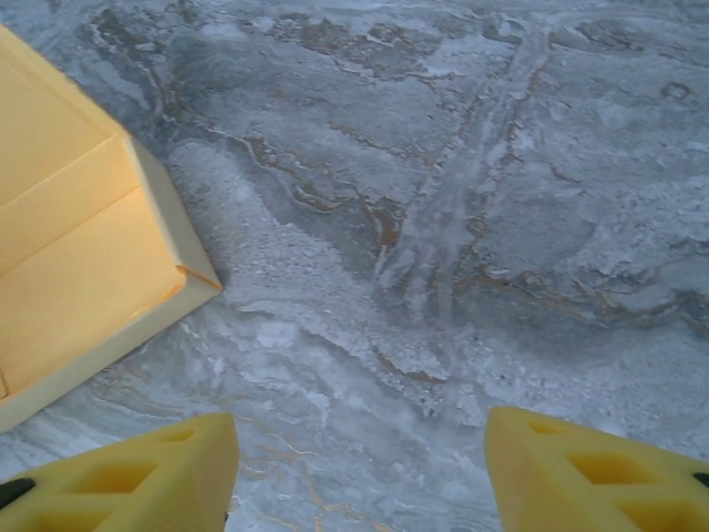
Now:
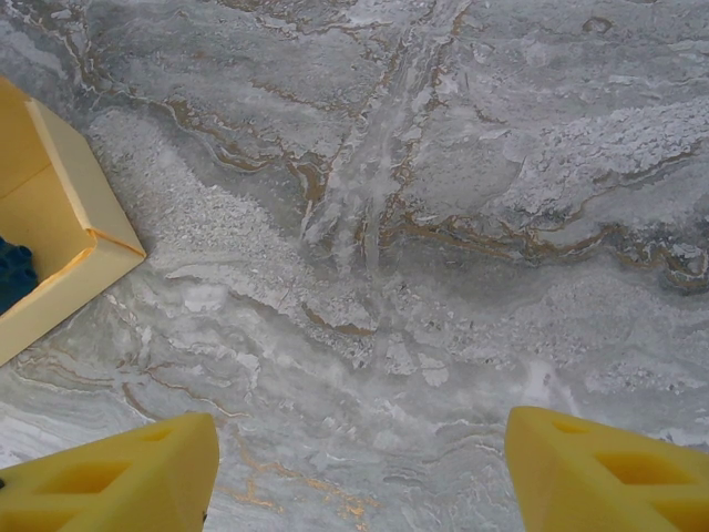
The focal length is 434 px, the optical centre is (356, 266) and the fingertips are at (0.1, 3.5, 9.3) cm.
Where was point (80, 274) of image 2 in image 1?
[166, 307]
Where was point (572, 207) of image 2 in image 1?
[647, 272]
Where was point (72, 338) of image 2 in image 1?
[146, 363]
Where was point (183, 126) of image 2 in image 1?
[260, 163]
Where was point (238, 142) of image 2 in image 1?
[314, 182]
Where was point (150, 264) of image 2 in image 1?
[223, 296]
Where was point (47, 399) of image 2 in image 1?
[120, 421]
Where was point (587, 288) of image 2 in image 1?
[661, 354]
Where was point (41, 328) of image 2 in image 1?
[120, 353]
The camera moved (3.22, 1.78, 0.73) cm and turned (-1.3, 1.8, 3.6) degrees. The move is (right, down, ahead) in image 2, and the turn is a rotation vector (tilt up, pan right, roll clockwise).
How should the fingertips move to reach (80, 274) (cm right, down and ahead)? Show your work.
In image 1: (166, 307)
Lens distortion: small
Corrected for the turn = (166, 307) rotated by (1.3, -1.8, -3.6) degrees = (153, 310)
Disparity in x = 153 − 80 = 73 px
Pixels from centre = 153 − 356 = -203 px
Depth = (focal length × move right − pixels from centre × move ahead) / disparity = (434 × 3.22 − (-203) × 0.73) / 73 = (1397.48 − (-148.19)) / 73 = 1545.67 / 73 = 21.2 cm
Right of the camera = (x − centre x) × depth / focal length = (80 − 356) × 21.2 / 434 = -13.5 cm
Down from the camera = (y − centre y) × depth / focal length = (274 − 266) × 21.2 / 434 = 0.4 cm
From the fingertips = (right, down, depth) − fingertips = (-13.5, 0.4, 21.2) − (0.1, 3.5, 9.3) = (-13.6, -3.1, 11.9) cm
Between the fingers? no
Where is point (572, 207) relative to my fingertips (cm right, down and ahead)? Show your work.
In image 1: (647, 272)
Lens distortion: small
Corrected for the turn = (647, 272) rotated by (1.3, -1.8, -3.6) degrees = (627, 245)
Disparity in x = 627 − 572 = 55 px
Pixels from centre = 627 − 356 = 271 px
Depth = (focal length × move right − pixels from centre × move ahead) / disparity = (434 × 3.22 − 271 × 0.73) / 55 = (1397.48 − 197.83) / 55 = 1199.65 / 55 = 21.8 cm
Right of the camera ≈ 11.0 cm
Down from the camera ≈ -3.0 cm
From the fingertips = (right, down, depth) − fingertips = (11.0, -3.0, 21.8) − (0.1, 3.5, 9.3) = (10.9, -6.5, 12.5) cm
Between the fingers? no
